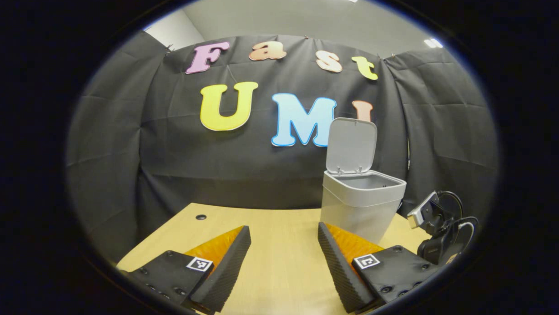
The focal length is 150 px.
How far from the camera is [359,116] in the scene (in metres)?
0.839

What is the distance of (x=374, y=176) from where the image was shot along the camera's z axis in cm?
44.8

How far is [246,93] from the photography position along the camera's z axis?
0.759 meters

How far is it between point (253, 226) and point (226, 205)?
0.285 metres

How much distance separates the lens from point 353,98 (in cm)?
84.0

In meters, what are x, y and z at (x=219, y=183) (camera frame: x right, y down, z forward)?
(-0.344, 0.162, 0.764)

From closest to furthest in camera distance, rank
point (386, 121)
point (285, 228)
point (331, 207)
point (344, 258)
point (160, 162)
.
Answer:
point (344, 258)
point (331, 207)
point (285, 228)
point (160, 162)
point (386, 121)

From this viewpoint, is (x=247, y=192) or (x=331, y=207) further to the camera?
(x=247, y=192)

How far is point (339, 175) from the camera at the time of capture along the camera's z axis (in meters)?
0.476

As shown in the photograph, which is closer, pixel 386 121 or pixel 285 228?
pixel 285 228

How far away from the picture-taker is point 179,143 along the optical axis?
2.398 ft

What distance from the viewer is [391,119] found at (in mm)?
874

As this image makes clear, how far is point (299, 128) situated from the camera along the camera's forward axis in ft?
2.583

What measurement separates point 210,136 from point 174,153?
0.281 meters

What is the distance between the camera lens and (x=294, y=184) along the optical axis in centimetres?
79.3

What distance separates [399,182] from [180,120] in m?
1.104

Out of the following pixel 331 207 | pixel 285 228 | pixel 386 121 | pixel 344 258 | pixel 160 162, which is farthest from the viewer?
pixel 386 121

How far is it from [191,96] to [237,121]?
0.392 m

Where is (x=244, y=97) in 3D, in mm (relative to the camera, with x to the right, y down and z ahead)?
(-201, -393, 760)

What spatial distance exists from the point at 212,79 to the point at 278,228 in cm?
102.5

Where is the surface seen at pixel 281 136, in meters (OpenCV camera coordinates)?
(0.012, -0.130, 0.780)

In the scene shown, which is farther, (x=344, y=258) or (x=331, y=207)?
(x=331, y=207)

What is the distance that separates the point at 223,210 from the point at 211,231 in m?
0.210
